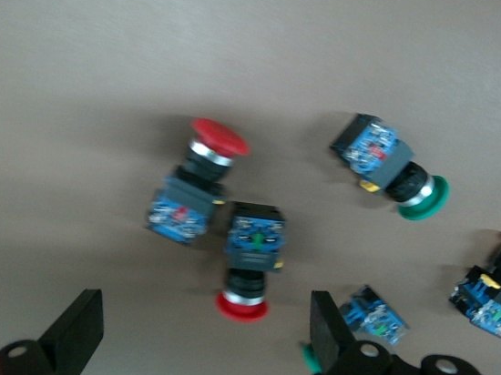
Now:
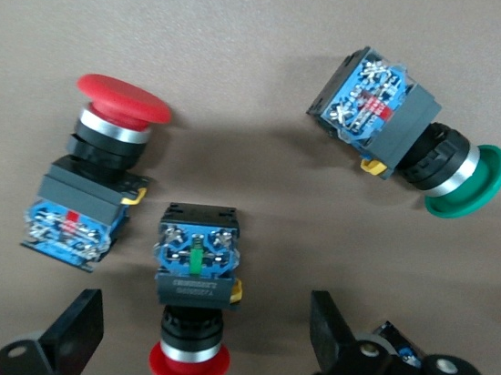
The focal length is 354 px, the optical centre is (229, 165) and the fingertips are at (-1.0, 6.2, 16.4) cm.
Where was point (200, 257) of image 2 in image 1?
[259, 239]
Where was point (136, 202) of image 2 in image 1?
[222, 202]
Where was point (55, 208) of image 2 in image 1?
[172, 205]
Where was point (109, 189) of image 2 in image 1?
[207, 194]
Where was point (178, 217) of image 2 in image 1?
[248, 213]
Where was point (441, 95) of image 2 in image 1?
[414, 142]
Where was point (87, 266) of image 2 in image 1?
[188, 242]
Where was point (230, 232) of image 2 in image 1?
[281, 224]
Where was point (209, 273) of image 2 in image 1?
[264, 249]
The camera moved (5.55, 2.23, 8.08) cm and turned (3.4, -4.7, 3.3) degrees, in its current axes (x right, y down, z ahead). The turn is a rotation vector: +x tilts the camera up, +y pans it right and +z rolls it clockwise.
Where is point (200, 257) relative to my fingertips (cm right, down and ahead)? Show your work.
Same point in image 1: (259, 239)
Lens distortion: small
With the camera's turn undone = (259, 239) rotated by (-3.4, 4.7, -3.3) degrees = (294, 259)
Shift in x = 294 − 200 = 94 px
Pixels from centre = 294 − 229 = 65 px
Depth = (focal length × move right − pixels from centre × move ahead) / shift = (354 × 5.55 − 65 × 8.08) / 94 = (1964.7 − 525.2) / 94 = 1439.5 / 94 = 15.3 cm
Right of the camera = (x − centre x) × depth / focal length = (200 − 229) × 15.3 / 354 = -1.3 cm
Down from the camera = (y − centre y) × depth / focal length = (257 − 165) × 15.3 / 354 = 4.0 cm
From the fingertips = (right, down, depth) − fingertips = (-1.3, 4.0, 15.3) − (-1.0, 6.2, 16.4) = (-0.3, -2.2, -1.1) cm
Is that point where the fingertips would close? no
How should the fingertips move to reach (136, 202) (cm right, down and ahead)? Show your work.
Same point in image 1: (222, 202)
Lens distortion: small
With the camera's turn undone = (222, 202) rotated by (-3.4, 4.7, -3.3) degrees = (254, 223)
Shift in x = 254 − 136 = 118 px
Pixels from centre = 254 − 229 = 25 px
Depth = (focal length × move right − pixels from centre × move ahead) / shift = (354 × 5.55 − 25 × 8.08) / 118 = (1964.7 − 202) / 118 = 1762.7 / 118 = 14.9 cm
Right of the camera = (x − centre x) × depth / focal length = (136 − 229) × 14.9 / 354 = -3.9 cm
Down from the camera = (y − centre y) × depth / focal length = (202 − 165) × 14.9 / 354 = 1.6 cm
From the fingertips = (right, down, depth) − fingertips = (-3.9, 1.6, 14.9) − (-1.0, 6.2, 16.4) = (-2.9, -4.6, -1.5) cm
Is that point where the fingertips would close? no
